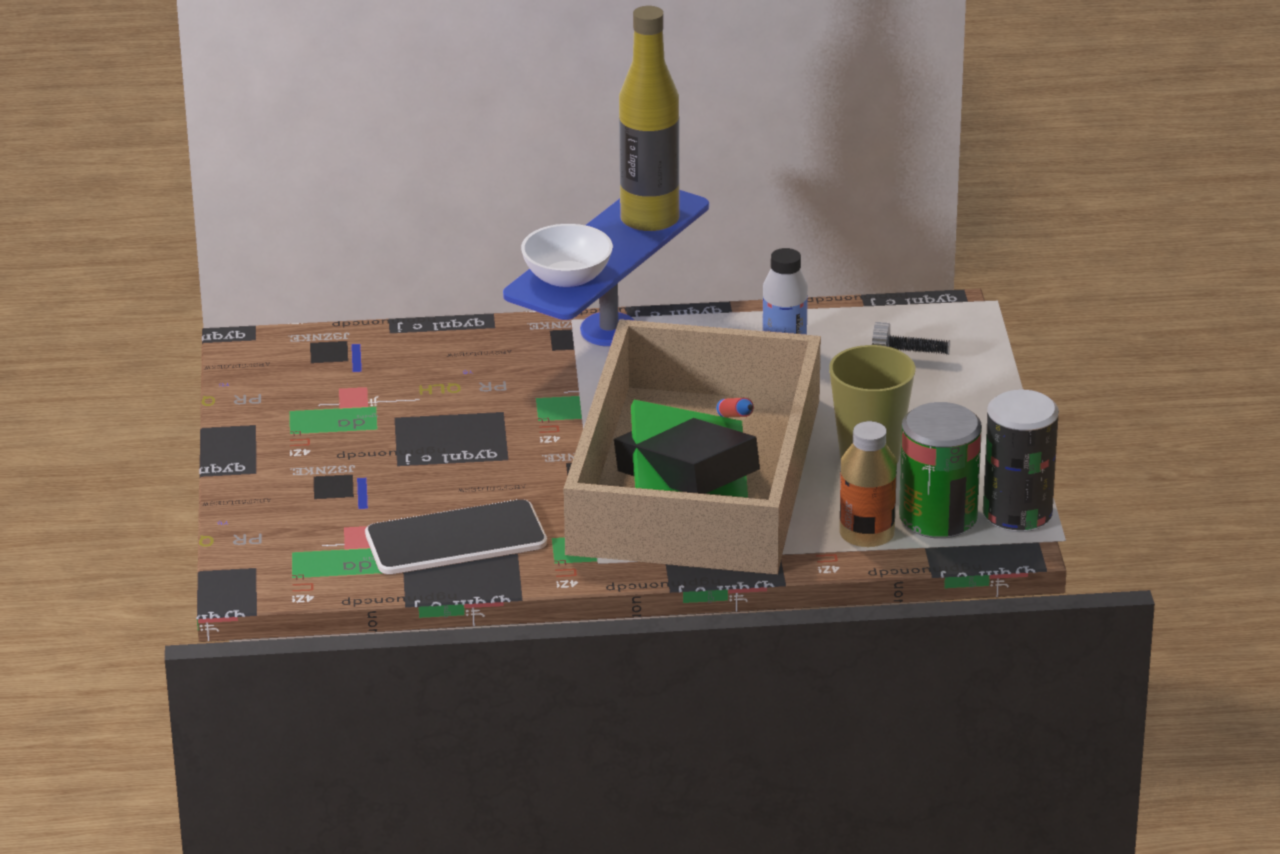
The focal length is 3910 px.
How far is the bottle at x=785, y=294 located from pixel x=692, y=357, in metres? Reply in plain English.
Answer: They're about 0.12 metres apart.
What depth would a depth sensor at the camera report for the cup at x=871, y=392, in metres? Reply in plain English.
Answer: It's roughly 3.69 metres from the lens.
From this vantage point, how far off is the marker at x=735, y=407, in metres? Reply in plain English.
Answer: 3.69 metres, roughly.
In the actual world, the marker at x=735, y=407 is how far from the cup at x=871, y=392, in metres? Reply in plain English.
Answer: About 0.13 metres apart.
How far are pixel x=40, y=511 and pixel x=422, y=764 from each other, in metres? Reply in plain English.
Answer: I'd say 1.67 metres.
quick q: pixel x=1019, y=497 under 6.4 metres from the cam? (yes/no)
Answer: yes
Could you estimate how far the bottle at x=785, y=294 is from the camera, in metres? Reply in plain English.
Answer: About 3.88 metres.
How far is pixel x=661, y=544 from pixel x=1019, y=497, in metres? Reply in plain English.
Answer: My estimate is 0.34 metres.
